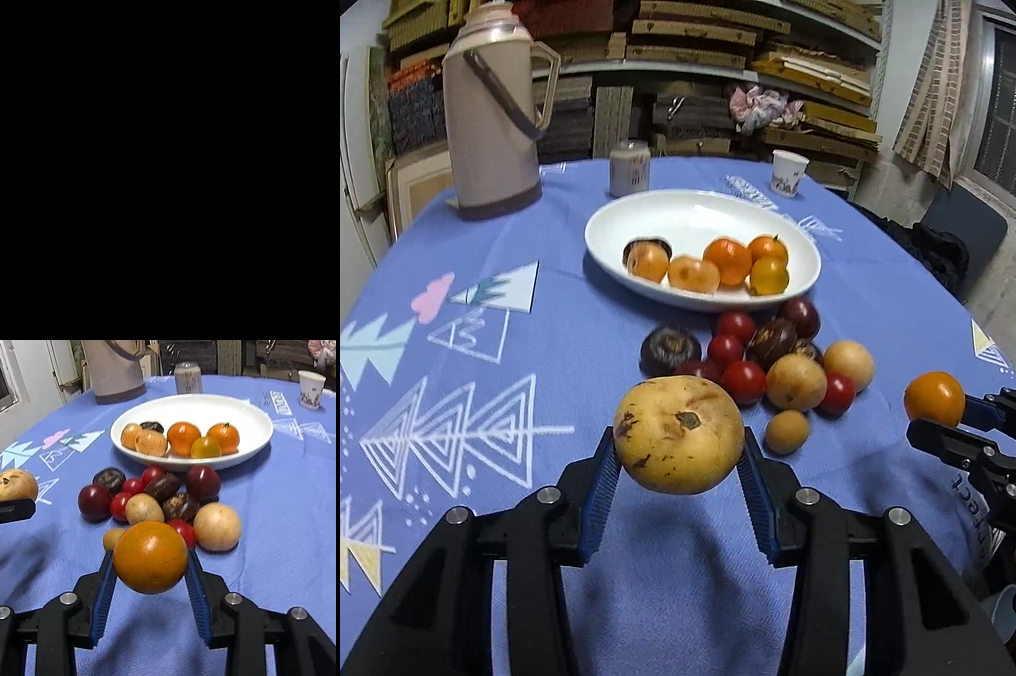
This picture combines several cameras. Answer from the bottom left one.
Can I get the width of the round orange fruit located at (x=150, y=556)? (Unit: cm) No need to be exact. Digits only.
4

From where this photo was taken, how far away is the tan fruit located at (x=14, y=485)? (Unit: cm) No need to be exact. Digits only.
16

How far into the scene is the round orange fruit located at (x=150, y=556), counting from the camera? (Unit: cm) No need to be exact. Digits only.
10

